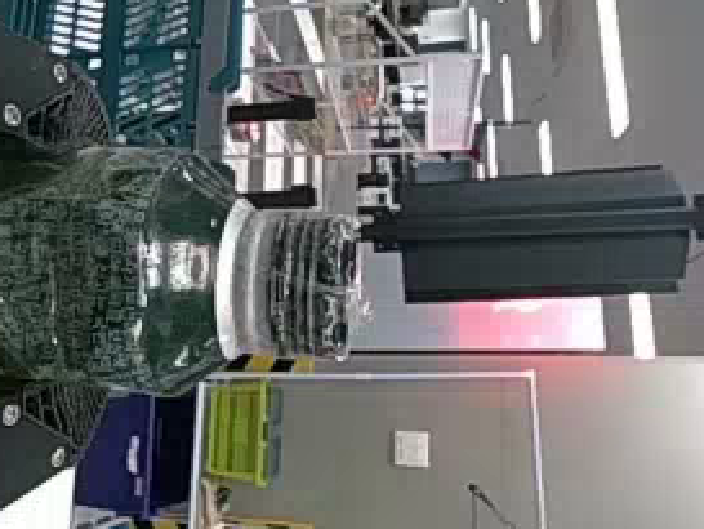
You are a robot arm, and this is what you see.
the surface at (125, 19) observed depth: 2 feet
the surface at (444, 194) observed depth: 5 feet
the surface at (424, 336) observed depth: 7 feet
